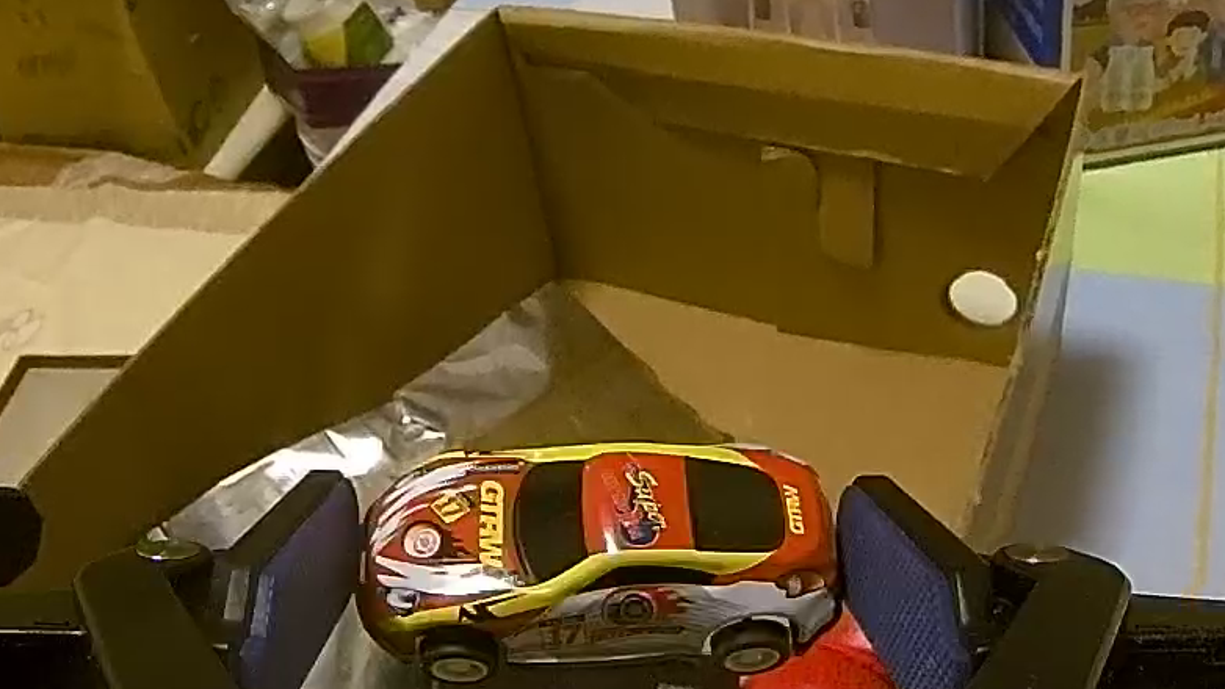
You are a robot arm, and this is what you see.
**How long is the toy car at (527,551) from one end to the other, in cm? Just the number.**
5.4

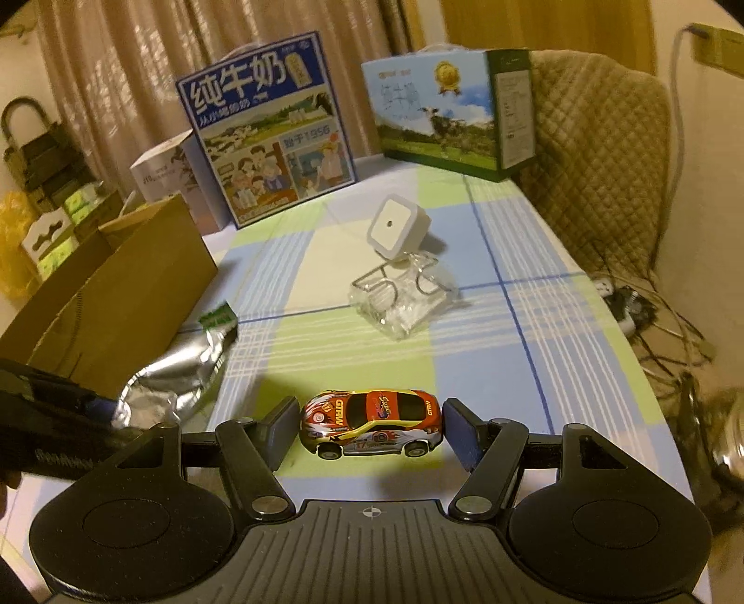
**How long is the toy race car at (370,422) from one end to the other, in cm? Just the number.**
5.4

